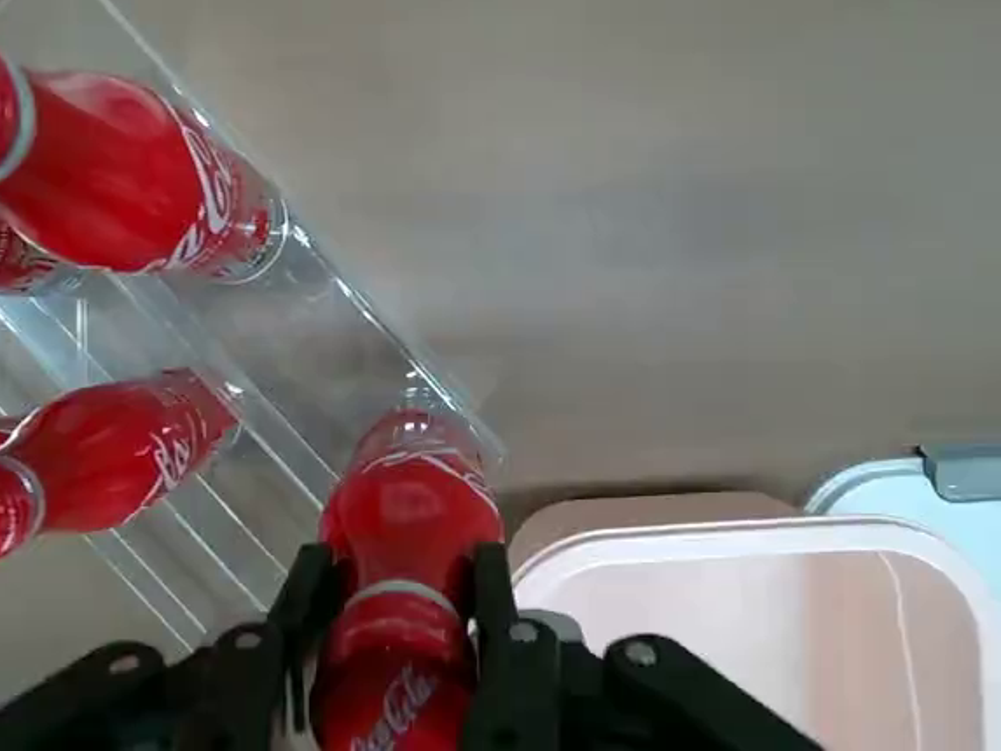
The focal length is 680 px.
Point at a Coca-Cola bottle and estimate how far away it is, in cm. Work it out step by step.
Location: (117, 179)
Edges: (37, 246), (99, 73)
Apparent span = √((99 - 37)² + (246 - 73)²) = 184 px
Actual span ≈ 4.3 cm
Distance = focal length · actual span / apparent span = 680 · 4.3 / 184 = 15.9 cm
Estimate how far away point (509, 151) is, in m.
0.43
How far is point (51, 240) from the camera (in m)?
0.16
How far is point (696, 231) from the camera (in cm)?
43.6
